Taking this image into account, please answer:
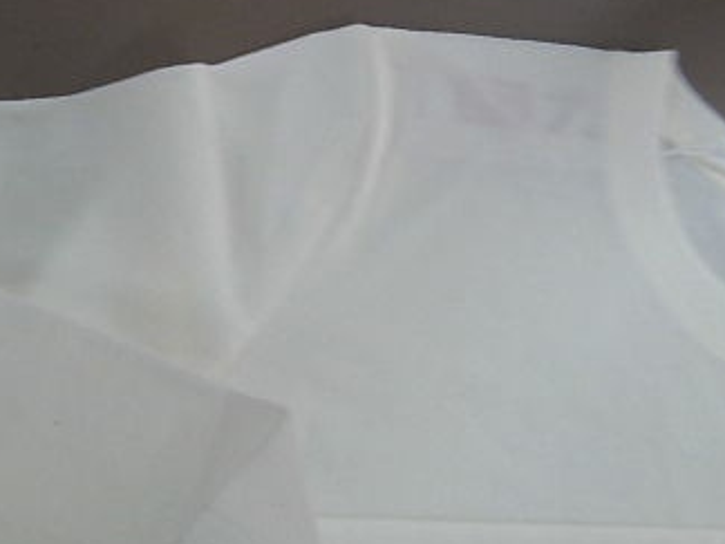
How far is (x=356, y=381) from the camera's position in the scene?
0.364 meters

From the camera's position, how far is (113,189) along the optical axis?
350 mm

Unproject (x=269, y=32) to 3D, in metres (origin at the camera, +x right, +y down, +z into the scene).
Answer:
(-0.034, -0.089, 0.381)

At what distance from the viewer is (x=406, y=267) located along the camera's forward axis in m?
0.379

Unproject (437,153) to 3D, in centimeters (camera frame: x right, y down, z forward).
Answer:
(2.8, -4.5, 39.3)

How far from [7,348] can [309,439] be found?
0.104m

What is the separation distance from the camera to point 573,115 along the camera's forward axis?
415mm

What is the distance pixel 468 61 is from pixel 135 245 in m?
0.150

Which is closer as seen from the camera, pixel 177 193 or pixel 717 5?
pixel 177 193

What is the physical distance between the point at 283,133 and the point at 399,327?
82 millimetres

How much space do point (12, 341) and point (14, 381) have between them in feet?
0.043

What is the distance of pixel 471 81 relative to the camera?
15.89 inches

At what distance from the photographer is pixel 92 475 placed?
31.6cm

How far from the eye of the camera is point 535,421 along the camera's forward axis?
38.2 cm

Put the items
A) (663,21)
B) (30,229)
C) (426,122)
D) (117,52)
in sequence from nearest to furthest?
(30,229)
(117,52)
(426,122)
(663,21)

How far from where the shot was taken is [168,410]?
32.9 centimetres

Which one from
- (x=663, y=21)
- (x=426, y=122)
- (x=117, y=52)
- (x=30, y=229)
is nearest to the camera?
(x=30, y=229)

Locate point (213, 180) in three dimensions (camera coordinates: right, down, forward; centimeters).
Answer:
(-5.2, -3.2, 36.2)

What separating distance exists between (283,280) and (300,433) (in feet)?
0.172

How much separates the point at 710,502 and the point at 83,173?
0.843 ft

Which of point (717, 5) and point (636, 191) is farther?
point (717, 5)

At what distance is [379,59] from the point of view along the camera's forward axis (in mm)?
393

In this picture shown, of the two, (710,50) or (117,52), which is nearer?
(117,52)
